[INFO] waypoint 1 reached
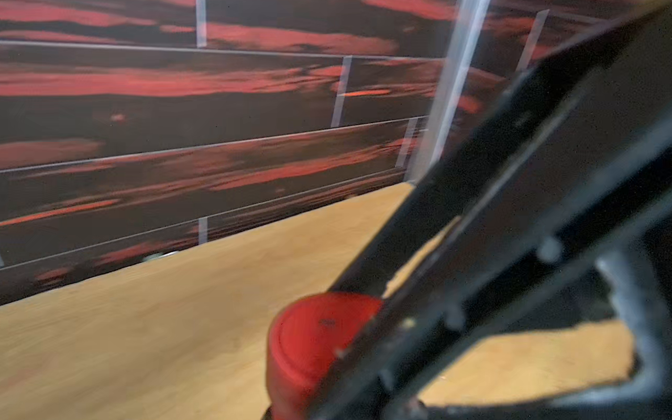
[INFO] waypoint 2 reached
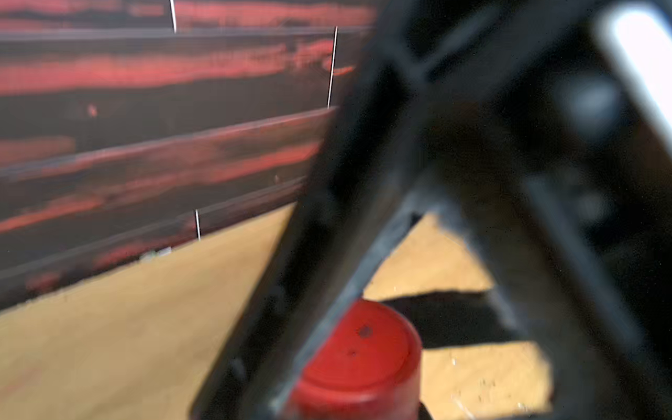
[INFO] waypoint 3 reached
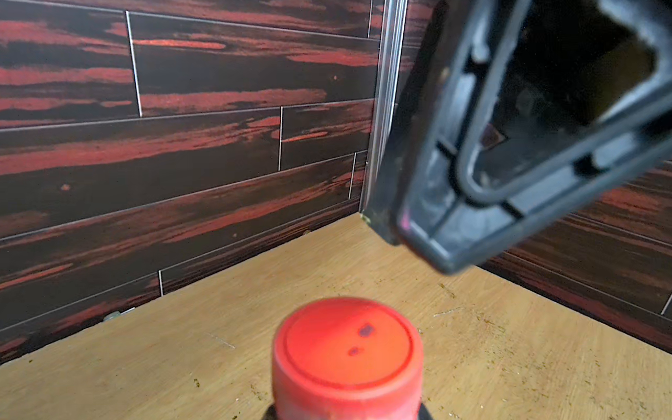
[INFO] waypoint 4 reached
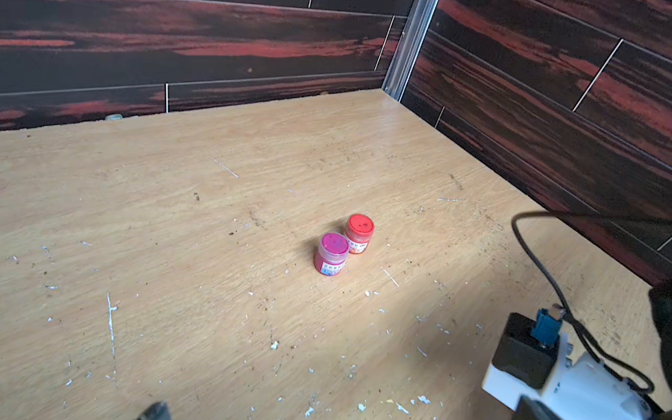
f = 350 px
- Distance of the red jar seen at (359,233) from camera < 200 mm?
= no
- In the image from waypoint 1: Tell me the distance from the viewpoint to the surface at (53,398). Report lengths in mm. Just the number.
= 317
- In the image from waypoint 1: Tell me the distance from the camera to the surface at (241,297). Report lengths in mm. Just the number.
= 452
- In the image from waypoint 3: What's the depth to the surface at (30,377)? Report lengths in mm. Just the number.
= 403
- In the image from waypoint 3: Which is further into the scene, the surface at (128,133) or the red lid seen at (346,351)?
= surface at (128,133)
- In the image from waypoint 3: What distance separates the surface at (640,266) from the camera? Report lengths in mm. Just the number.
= 550
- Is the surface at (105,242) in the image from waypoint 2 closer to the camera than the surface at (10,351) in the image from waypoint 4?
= no
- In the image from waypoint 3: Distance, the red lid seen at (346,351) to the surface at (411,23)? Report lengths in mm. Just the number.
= 765
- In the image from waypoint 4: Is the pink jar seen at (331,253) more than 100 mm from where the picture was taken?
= yes
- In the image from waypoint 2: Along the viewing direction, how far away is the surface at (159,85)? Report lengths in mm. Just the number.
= 386
